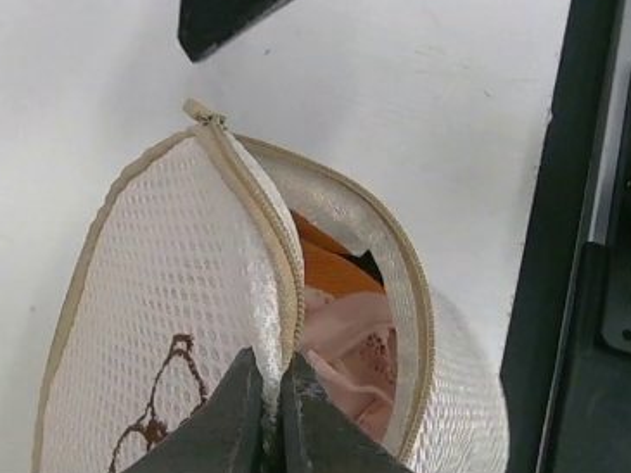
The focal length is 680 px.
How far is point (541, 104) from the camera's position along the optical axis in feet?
1.44

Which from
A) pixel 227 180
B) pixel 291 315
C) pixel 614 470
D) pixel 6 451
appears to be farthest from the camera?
pixel 614 470

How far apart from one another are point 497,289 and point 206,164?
261 millimetres

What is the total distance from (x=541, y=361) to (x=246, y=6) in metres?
0.26

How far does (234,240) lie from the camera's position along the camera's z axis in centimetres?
15.3

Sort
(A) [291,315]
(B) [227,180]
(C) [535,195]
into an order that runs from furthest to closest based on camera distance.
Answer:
(C) [535,195] > (B) [227,180] > (A) [291,315]

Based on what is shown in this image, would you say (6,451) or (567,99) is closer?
(6,451)

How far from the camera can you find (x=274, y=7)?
0.800ft

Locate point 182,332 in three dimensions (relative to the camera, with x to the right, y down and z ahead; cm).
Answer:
(-3.3, 2.4, 16.5)

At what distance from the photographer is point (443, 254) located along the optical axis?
0.40 meters

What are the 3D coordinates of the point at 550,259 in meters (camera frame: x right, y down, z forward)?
(0.138, 0.014, 0.406)

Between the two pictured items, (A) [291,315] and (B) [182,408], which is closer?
(A) [291,315]

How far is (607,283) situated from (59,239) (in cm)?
31.2

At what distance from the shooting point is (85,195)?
0.39 m

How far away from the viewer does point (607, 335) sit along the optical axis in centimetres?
38.1

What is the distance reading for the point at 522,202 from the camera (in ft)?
1.36

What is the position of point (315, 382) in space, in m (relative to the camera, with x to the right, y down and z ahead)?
(0.000, 0.026, 0.118)

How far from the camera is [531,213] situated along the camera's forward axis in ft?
1.36

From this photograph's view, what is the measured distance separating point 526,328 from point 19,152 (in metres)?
0.31

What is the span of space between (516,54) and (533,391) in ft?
0.71

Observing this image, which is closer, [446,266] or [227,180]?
[227,180]

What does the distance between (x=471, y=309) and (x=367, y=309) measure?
0.21 metres

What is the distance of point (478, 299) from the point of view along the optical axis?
390 mm
